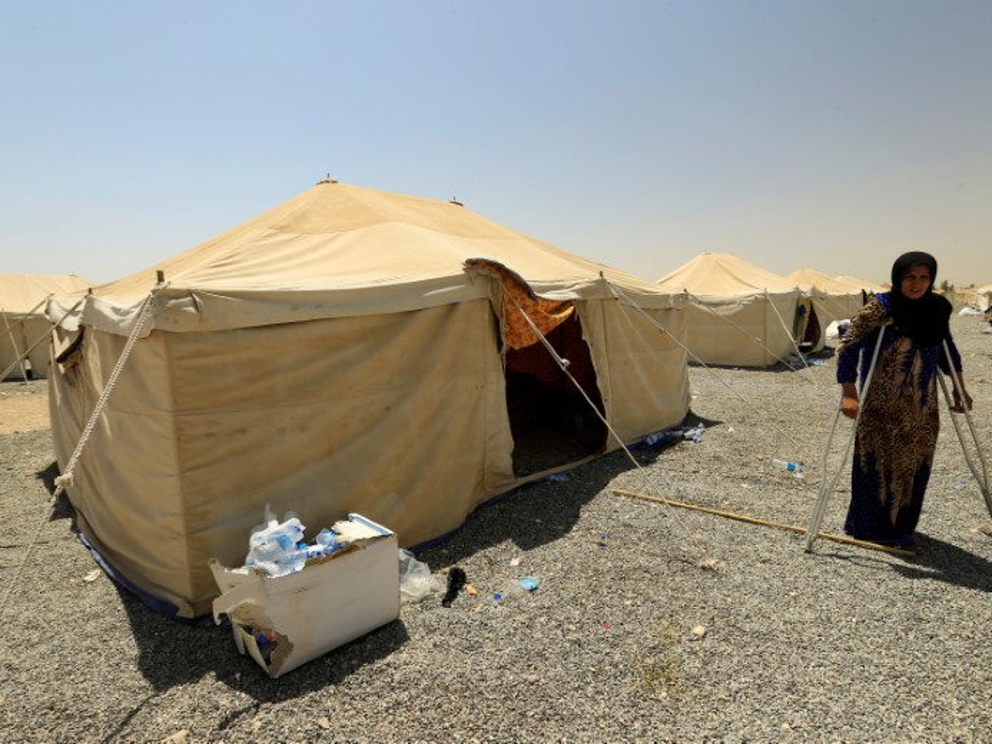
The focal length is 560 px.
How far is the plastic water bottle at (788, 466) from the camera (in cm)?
598.8
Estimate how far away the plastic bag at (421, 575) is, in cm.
372.3
